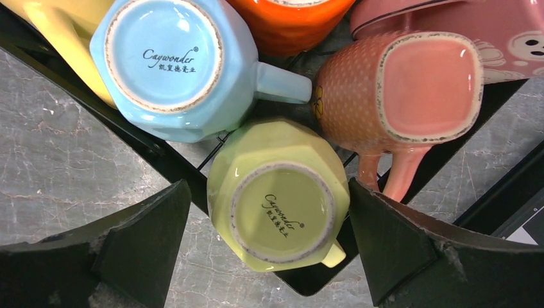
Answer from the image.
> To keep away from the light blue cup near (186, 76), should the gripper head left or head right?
right
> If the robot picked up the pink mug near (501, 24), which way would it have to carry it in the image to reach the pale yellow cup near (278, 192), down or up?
down
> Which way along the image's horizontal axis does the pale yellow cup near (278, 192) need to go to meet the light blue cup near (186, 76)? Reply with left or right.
left
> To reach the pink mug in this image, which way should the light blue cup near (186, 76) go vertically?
up
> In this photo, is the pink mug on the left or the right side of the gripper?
right
